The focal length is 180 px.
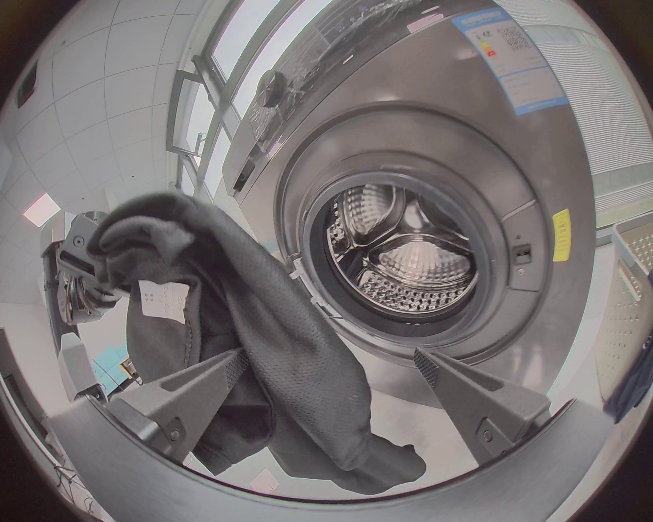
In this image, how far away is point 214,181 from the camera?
6.451 feet

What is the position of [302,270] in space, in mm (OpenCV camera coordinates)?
(-56, 21, 391)

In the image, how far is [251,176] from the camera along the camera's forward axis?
1.051ft

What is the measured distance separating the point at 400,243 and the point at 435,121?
16.92 inches

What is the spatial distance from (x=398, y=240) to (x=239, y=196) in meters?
0.47

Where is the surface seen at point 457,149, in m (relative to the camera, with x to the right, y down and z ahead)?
(0.125, -0.107, 0.128)

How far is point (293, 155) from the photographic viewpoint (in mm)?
239

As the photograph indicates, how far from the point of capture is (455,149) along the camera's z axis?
0.423 ft

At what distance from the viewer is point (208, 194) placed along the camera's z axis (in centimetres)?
225.7

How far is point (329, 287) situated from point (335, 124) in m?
0.30

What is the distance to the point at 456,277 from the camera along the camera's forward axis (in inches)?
17.42

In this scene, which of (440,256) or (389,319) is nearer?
(389,319)

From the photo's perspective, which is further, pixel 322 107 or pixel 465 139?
pixel 322 107

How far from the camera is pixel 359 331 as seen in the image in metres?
0.39

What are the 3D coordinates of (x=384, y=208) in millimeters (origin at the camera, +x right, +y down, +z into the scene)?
(168, -154, 499)

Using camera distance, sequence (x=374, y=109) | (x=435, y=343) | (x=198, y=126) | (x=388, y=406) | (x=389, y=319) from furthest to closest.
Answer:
(x=198, y=126), (x=388, y=406), (x=389, y=319), (x=435, y=343), (x=374, y=109)

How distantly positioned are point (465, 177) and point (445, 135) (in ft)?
0.15

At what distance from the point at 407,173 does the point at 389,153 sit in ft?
0.10

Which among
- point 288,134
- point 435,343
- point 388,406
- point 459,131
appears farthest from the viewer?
point 388,406

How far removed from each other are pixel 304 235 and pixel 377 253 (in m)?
0.36

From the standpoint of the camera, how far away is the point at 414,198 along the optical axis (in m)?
0.42

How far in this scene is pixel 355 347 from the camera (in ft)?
1.37

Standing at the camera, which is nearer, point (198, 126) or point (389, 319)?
point (389, 319)
